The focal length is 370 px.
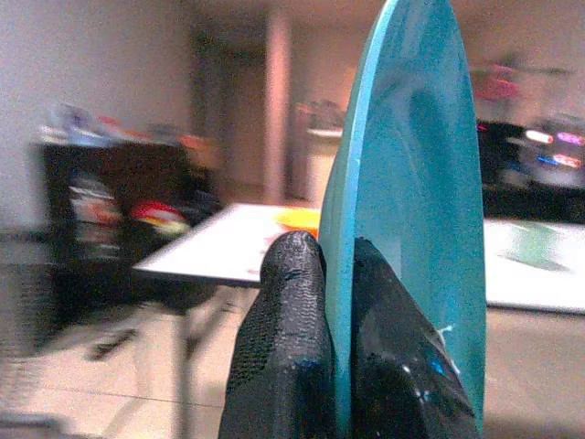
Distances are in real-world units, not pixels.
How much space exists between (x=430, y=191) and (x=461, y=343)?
0.280 feet

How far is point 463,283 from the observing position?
0.208 m

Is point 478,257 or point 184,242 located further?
point 184,242

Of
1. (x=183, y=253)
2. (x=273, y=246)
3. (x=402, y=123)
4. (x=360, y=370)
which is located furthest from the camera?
(x=183, y=253)

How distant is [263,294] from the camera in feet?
0.235

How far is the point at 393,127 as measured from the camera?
163 mm

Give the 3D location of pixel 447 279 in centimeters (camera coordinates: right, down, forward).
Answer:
(8.5, 3.4, 20.8)

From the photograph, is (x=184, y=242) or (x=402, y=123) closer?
(x=402, y=123)

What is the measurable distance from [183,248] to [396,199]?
728 mm

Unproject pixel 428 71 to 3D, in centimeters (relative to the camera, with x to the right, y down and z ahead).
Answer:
(5.7, -6.3, 15.9)

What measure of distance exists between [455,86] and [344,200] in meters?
0.134

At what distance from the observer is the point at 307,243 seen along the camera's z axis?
8.5 cm

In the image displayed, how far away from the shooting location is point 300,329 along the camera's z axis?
6.1 cm

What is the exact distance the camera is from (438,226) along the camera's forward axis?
20.2cm

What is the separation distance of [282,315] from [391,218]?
122mm

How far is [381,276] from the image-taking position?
70 millimetres

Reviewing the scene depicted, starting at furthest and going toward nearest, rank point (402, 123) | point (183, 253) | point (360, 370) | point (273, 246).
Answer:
1. point (183, 253)
2. point (402, 123)
3. point (273, 246)
4. point (360, 370)

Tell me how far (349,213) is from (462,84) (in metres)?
0.137

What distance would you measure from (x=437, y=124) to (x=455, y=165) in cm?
2.6

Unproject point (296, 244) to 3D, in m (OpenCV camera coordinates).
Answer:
(0.000, 0.006, 0.084)

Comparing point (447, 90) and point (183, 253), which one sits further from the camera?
point (183, 253)

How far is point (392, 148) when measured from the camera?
166 millimetres

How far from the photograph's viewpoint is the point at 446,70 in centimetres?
16.4
